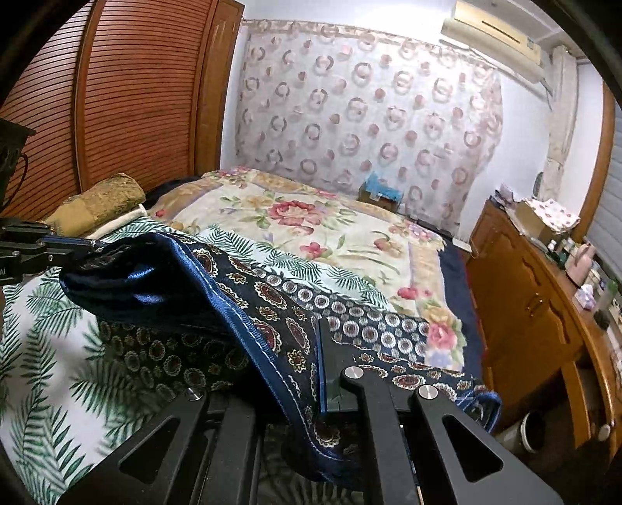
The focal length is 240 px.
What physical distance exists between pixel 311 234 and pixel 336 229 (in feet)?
0.429

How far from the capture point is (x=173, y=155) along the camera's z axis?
103.8cm

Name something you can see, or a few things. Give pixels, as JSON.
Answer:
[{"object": "slatted wooden wardrobe", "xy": [128, 97]}, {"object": "garment", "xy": [271, 311]}]

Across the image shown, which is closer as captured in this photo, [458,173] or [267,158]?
[458,173]

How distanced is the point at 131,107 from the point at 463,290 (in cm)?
162.6

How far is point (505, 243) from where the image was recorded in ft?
3.963

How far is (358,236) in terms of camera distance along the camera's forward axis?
1043 mm

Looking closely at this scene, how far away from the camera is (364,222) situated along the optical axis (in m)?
1.160

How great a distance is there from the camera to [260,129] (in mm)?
1893

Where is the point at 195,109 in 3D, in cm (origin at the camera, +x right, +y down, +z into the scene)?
(-62.2, -85.4, 100.7)

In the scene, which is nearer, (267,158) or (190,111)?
(190,111)

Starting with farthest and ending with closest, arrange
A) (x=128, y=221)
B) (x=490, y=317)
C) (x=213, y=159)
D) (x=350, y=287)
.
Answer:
(x=213, y=159), (x=490, y=317), (x=350, y=287), (x=128, y=221)

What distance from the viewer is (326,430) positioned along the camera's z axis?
0.073 metres

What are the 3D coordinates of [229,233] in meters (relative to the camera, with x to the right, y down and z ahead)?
(-0.265, -0.109, 0.764)

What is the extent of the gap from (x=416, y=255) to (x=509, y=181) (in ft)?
4.542

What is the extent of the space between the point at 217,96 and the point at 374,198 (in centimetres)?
160.4

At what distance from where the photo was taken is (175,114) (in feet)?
2.980

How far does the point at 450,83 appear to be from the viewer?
1184 mm
